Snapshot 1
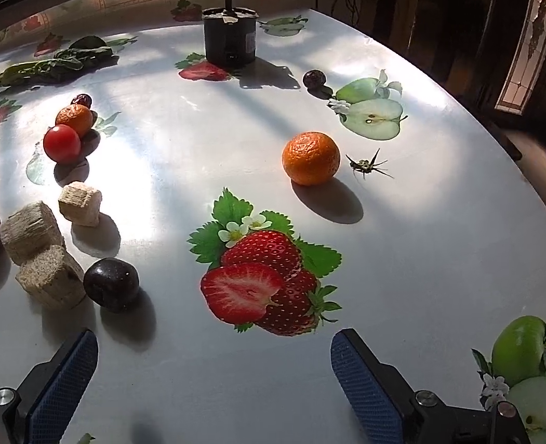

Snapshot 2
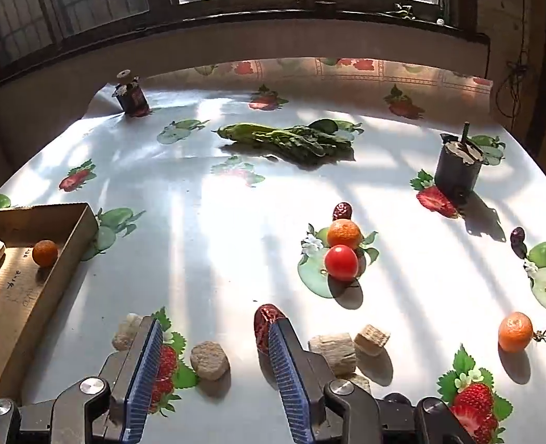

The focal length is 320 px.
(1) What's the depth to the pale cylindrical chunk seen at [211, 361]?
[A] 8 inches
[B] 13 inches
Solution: A
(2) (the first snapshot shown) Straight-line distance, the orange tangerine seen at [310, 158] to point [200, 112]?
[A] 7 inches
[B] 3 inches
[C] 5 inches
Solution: C
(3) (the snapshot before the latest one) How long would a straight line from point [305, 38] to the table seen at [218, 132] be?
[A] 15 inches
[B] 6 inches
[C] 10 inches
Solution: C
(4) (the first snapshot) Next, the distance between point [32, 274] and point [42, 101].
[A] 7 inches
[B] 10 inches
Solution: B
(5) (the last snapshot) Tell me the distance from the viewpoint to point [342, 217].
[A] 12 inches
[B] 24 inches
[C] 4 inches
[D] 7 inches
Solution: A
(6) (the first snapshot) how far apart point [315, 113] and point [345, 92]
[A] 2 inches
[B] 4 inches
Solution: A
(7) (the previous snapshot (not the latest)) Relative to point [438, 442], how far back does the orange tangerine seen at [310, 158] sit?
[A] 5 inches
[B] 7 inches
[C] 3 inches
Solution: A
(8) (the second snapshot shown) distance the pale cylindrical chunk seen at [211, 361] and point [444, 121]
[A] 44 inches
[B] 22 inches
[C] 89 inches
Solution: B
